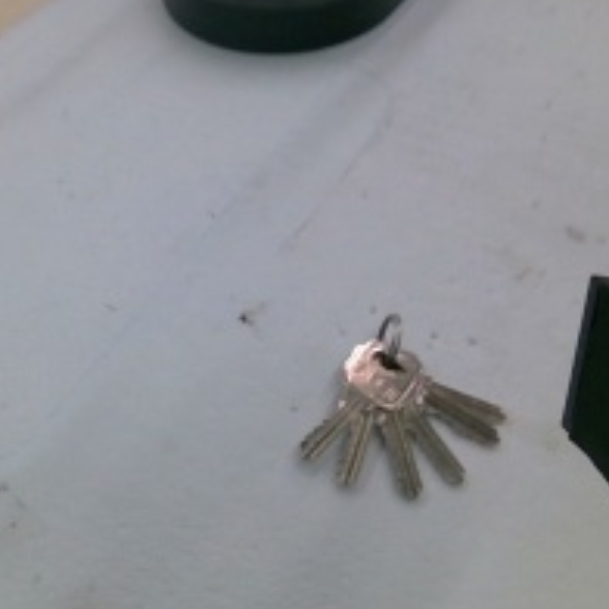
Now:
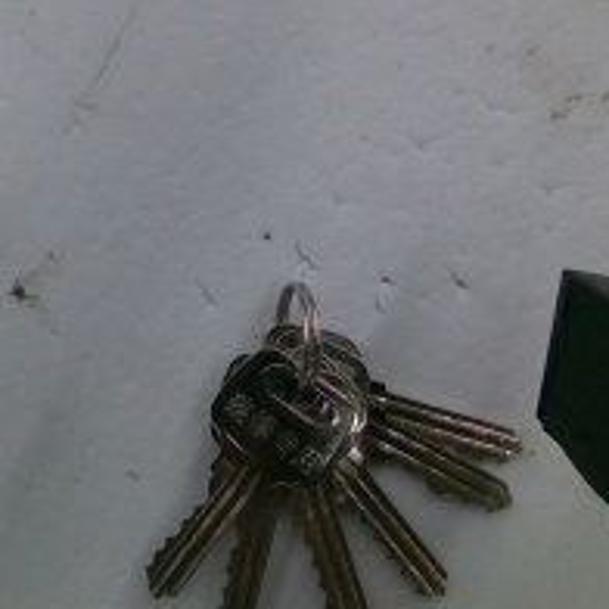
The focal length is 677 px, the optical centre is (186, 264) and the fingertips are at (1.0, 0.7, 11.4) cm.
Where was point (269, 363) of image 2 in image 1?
[375, 349]
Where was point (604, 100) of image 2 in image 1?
[541, 274]
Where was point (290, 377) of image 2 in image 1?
[386, 355]
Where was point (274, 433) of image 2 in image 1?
[375, 380]
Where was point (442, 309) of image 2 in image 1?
[463, 351]
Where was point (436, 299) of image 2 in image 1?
[460, 347]
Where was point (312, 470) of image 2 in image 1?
[394, 399]
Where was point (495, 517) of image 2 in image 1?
[492, 452]
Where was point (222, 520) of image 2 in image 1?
[343, 421]
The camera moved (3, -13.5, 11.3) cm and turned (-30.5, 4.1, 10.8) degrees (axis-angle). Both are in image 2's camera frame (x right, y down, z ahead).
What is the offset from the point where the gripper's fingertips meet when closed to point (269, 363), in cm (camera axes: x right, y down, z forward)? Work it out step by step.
In image 1: (375, 349)
Lens distortion: small
With the camera's turn undone = (375, 349) rotated by (30.5, -4.1, -10.8) degrees = (315, -61)
Parallax in y = -61 - 363 = -424 px
Pixels from centre = -61 - 264 = -325 px
Depth = (focal length × move down - pixels from centre × move ahead) / parallax = (677 × (-13.5) - (-325) × 11.3) / (-424) = (-9139.5 - (-3672.5)) / (-424) = -5467 / (-424) = 12.9 cm
Right of the camera = (x - centre x) × depth / focal length = (269 - 186) × 12.9 / 677 = 1.6 cm
Down from the camera = (y - centre y) × depth / focal length = (363 - 264) × 12.9 / 677 = 1.9 cm
From the fingertips = (right, down, depth) - fingertips = (1.6, 1.9, 12.9) - (1.0, 0.7, 11.4) = (0.6, 1.2, 1.5) cm
Between the fingers? maybe
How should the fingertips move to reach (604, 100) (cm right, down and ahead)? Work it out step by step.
In image 1: (541, 274)
Lens distortion: small
With the camera's turn undone = (541, 274) rotated by (30.5, -4.1, -10.8) degrees = (495, -190)
Parallax in y = -190 - 100 = -290 px
Pixels from centre = -190 - 264 = -454 px
Depth = (focal length × move down - pixels from centre × move ahead) / parallax = (677 × (-13.5) - (-454) × 11.3) / (-290) = (-9139.5 - (-5130.2)) / (-290) = -4009.3 / (-290) = 13.8 cm
Right of the camera = (x - centre x) × depth / focal length = (604 - 186) × 13.8 / 677 = 8.5 cm
Down from the camera = (y - centre y) × depth / focal length = (100 - 264) × 13.8 / 677 = -3.3 cm
From the fingertips = (right, down, depth) - fingertips = (8.5, -3.3, 13.8) - (1.0, 0.7, 11.4) = (7.5, -4.0, 2.4) cm
Between the fingers? no
